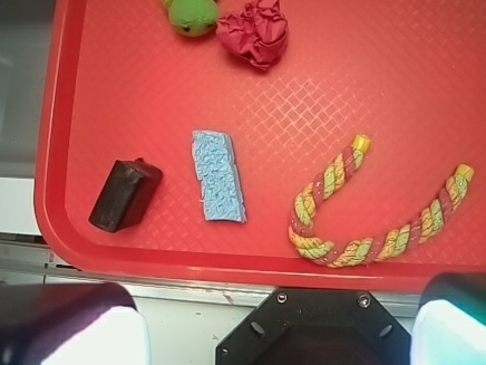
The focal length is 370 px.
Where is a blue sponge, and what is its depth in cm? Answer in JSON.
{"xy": [217, 175], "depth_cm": 27.4}
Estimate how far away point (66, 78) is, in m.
0.297
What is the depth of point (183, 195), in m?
0.291
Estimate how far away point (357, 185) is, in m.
0.287
